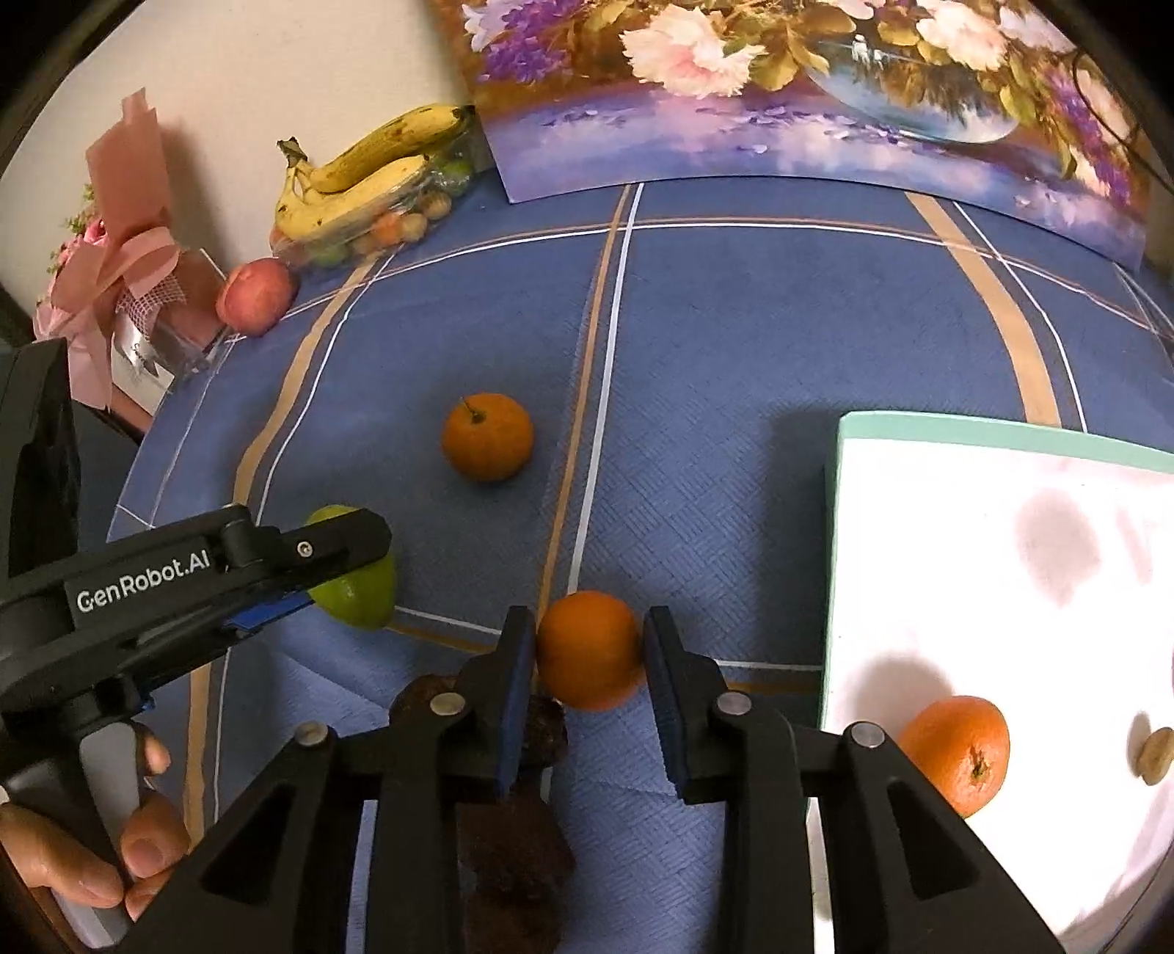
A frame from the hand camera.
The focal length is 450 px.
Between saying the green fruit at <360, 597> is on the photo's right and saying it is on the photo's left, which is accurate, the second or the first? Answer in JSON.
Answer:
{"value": "the second"}
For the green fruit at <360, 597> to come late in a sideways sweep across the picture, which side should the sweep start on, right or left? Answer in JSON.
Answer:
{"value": "right"}
